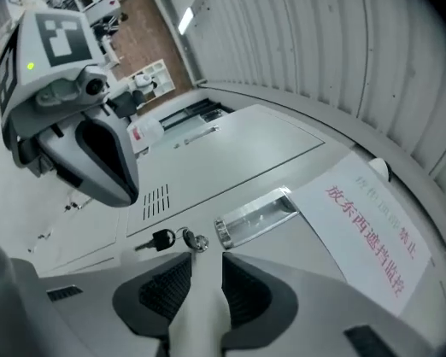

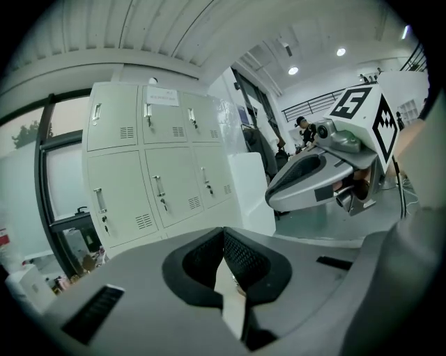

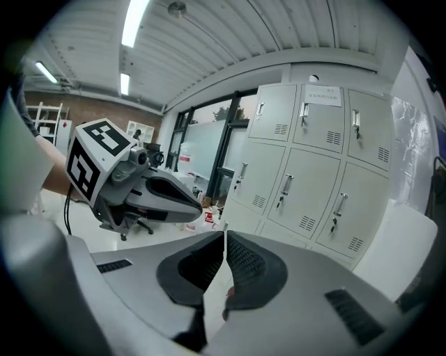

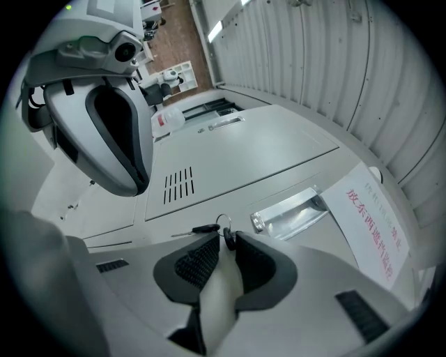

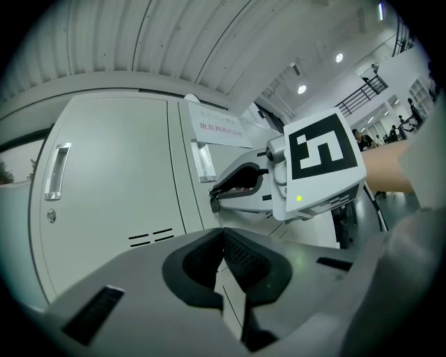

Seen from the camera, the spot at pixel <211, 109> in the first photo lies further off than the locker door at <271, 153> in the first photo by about 2.720m.
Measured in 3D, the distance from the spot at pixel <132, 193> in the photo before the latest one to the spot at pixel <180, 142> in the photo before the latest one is 0.250m.
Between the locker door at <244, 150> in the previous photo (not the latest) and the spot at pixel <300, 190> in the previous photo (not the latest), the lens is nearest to the spot at pixel <300, 190> in the previous photo (not the latest).
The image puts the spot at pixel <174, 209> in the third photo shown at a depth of 0.128m.
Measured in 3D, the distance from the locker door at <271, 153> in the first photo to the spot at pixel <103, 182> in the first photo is 0.253m.
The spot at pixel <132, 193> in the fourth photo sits 0.065m from the camera.
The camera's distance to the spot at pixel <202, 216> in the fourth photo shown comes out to 0.140m.
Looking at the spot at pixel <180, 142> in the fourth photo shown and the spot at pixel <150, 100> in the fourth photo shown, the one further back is the spot at pixel <150, 100> in the fourth photo shown.
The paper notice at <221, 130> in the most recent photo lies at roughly 0.313m from the camera.
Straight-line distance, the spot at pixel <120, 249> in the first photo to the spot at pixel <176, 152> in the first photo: 0.261m.
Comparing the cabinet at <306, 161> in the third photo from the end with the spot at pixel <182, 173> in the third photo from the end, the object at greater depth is the spot at pixel <182, 173> in the third photo from the end.
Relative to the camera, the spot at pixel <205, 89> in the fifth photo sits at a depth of 1.097m.
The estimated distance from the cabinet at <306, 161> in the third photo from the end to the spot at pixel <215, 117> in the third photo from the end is 2.250m.
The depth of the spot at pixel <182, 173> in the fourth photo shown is 0.200m.
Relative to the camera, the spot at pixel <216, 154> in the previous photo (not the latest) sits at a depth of 0.213m.
